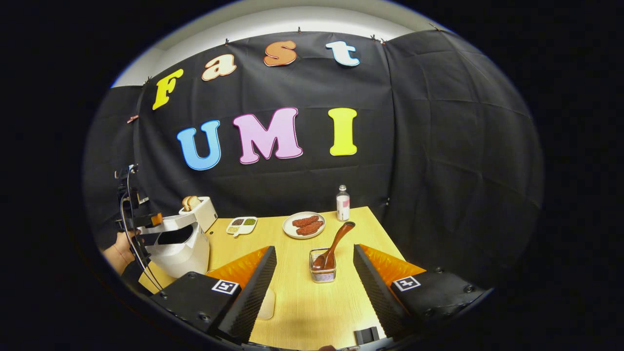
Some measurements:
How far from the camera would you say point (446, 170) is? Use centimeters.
57 centimeters
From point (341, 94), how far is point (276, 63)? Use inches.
17 inches
